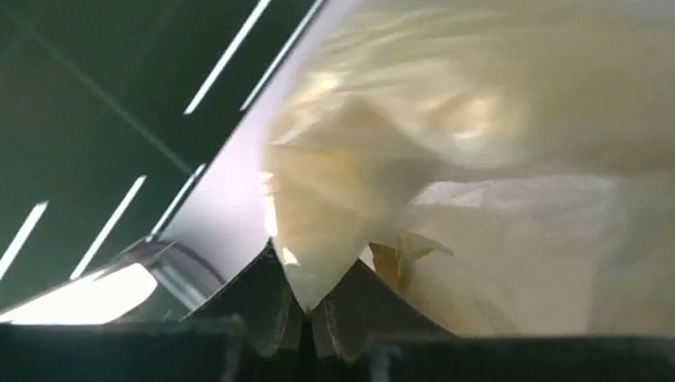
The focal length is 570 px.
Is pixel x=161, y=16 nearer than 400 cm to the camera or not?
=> yes
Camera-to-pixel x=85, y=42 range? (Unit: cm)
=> Estimated at 225 cm.
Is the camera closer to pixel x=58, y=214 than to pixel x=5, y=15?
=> no
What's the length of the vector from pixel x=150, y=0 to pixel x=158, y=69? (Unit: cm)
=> roughly 28 cm
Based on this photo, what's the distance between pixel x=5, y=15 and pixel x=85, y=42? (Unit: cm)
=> Approximately 30 cm.
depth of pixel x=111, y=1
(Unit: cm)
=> 217 cm, roughly.
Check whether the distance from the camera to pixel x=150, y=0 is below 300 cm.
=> yes
